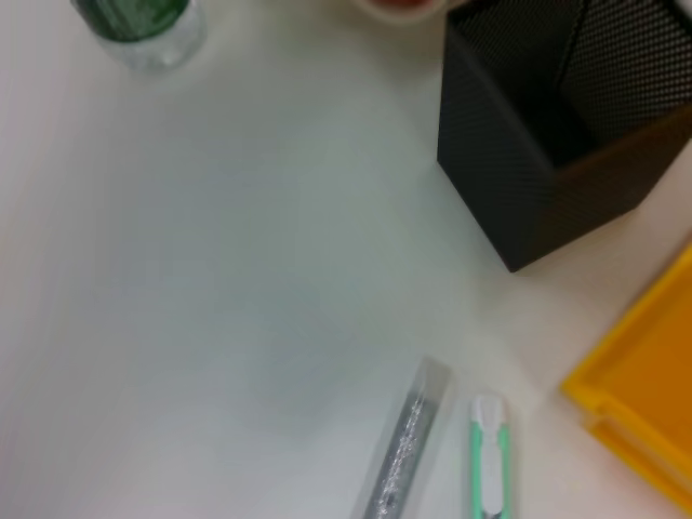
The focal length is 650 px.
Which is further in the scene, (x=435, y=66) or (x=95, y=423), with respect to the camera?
(x=435, y=66)

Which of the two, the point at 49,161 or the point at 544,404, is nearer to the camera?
the point at 544,404

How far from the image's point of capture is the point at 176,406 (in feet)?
0.98

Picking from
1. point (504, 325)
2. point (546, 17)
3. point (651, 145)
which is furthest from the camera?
point (504, 325)

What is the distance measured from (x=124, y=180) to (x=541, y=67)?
0.688ft

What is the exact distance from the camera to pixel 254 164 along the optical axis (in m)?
0.33

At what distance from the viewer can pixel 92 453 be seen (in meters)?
0.29

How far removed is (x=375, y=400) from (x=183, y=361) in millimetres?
91

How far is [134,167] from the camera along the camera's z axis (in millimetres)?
340

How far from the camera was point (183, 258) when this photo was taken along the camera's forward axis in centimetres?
32.1

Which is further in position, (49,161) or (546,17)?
(49,161)

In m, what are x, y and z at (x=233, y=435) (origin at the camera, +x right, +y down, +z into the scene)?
(-0.053, 0.077, 0.291)

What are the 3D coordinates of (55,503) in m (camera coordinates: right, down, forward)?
(-0.130, 0.106, 0.289)

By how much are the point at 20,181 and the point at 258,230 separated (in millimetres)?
131

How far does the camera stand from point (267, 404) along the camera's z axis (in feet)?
0.96

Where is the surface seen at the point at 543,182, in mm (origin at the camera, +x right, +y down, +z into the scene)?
(64, -26, 221)

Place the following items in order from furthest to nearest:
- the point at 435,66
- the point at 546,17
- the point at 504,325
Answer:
1. the point at 435,66
2. the point at 504,325
3. the point at 546,17

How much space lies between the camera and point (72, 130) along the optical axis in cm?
35.0

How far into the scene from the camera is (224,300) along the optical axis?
31.2cm

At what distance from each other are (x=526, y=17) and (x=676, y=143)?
0.236 feet

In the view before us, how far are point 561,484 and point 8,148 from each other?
31.9 cm

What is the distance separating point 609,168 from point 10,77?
31.8 cm

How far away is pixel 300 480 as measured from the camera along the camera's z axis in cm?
28.2
